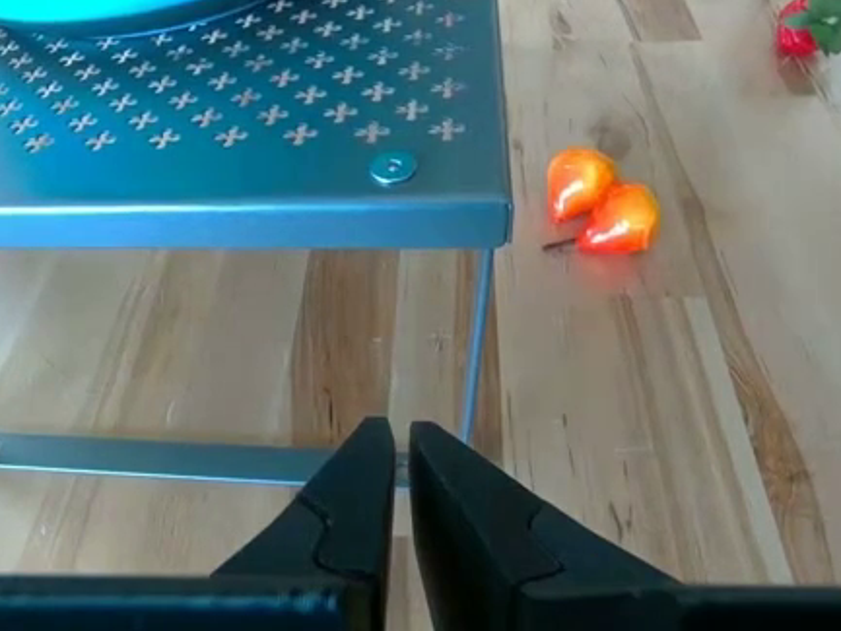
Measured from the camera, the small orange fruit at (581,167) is 0.29 m away.
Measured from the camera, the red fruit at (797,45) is 0.36 m away.
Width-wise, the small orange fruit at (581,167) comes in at 0.03 m.
